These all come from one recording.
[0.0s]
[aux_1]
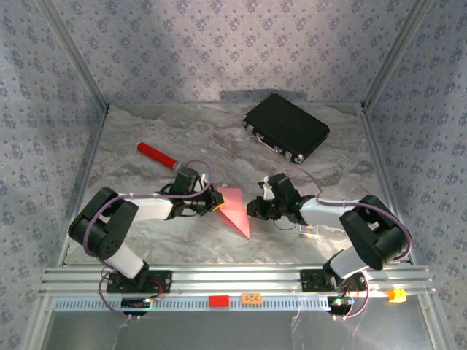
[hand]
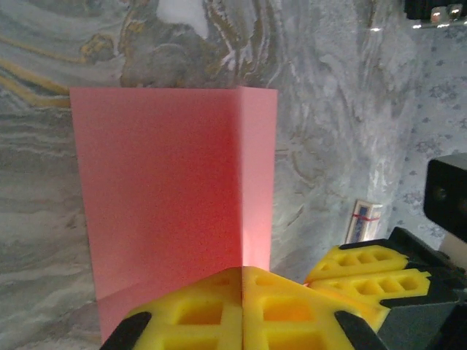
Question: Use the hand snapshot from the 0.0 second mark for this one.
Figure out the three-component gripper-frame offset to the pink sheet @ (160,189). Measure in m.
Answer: 0.027 metres to the left, then 0.027 metres up, then 0.013 metres forward

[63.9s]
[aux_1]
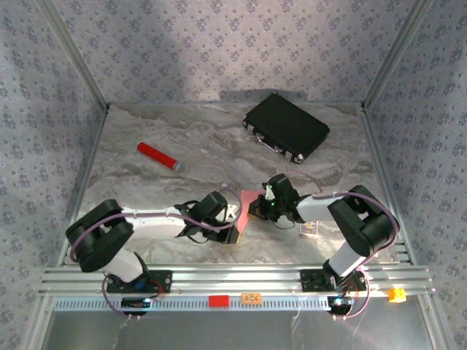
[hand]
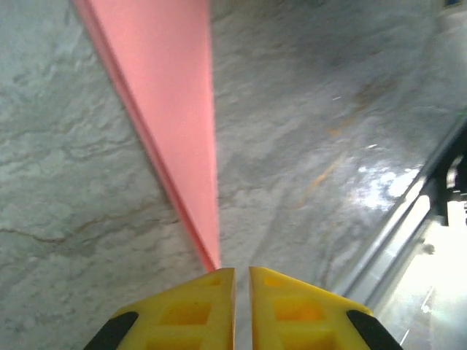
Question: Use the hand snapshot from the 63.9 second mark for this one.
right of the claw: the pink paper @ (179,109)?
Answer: no

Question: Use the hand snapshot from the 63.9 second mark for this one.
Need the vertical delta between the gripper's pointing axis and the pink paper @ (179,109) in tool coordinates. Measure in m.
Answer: 0.052 metres up

